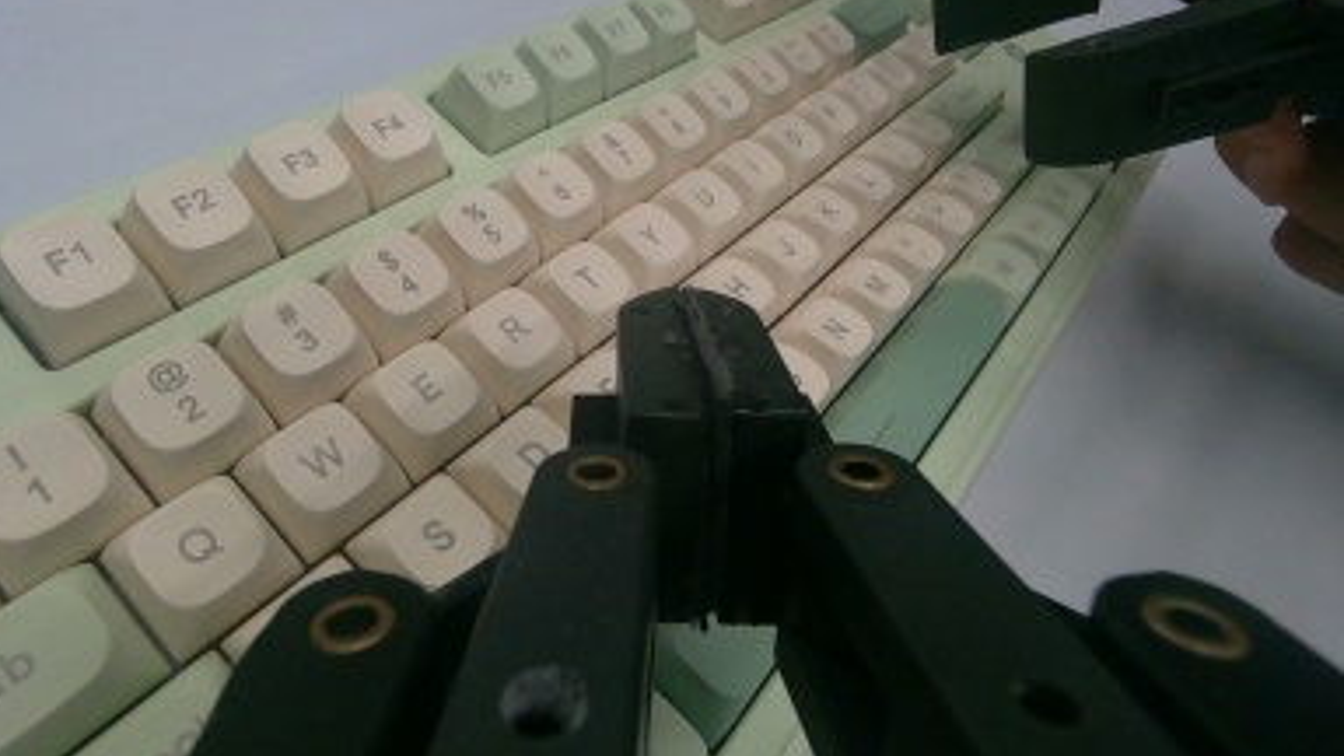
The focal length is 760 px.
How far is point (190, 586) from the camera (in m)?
0.089
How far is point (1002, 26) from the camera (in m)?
0.185
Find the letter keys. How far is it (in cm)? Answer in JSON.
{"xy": [386, 397], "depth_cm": 11.0}
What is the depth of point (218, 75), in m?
0.188
